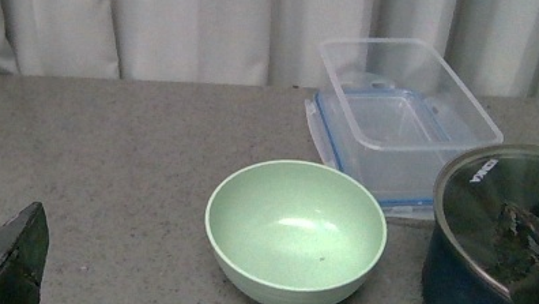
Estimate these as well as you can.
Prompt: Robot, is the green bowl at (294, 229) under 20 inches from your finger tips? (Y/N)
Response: Y

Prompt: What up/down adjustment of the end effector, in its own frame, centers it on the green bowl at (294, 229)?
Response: down: 10.0 inches

